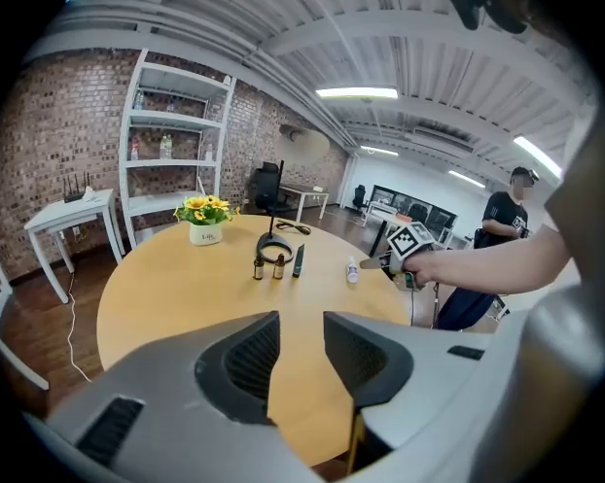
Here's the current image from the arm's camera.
farther object (the spot at column 380, row 185 | the spot at column 195, row 320)	The spot at column 380, row 185
the spot at column 394, row 142 vs the spot at column 252, row 137 nearer camera	The spot at column 252, row 137
depth at the spot at column 214, row 152	1.74 m
depth to the spot at column 245, row 115	1.80 m
